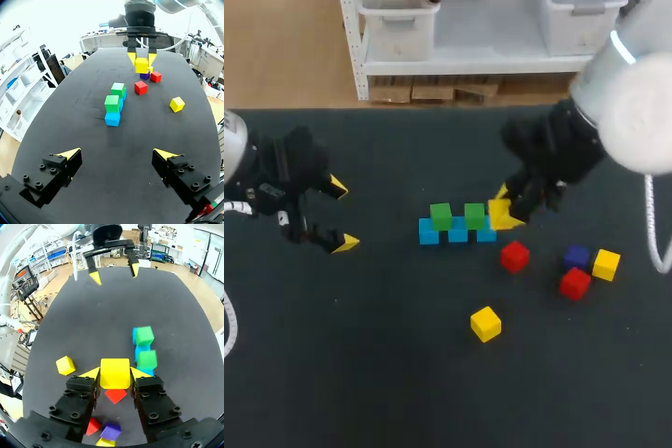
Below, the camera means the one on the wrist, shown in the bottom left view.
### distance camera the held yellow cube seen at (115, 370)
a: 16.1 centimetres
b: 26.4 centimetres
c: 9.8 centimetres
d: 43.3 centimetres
c

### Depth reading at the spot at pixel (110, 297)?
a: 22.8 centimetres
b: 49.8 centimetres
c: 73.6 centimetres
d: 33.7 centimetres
d

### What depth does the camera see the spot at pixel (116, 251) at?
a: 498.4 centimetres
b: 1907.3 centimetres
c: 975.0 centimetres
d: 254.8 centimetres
d

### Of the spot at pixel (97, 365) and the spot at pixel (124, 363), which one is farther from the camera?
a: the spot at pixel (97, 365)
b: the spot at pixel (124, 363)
a

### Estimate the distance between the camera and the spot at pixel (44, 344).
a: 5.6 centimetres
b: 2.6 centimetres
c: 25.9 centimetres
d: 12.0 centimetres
c

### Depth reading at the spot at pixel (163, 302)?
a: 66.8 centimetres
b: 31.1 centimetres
b

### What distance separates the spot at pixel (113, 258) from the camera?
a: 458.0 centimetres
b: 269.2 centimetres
b

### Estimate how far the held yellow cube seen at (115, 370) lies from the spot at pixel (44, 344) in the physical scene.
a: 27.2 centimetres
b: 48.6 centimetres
a

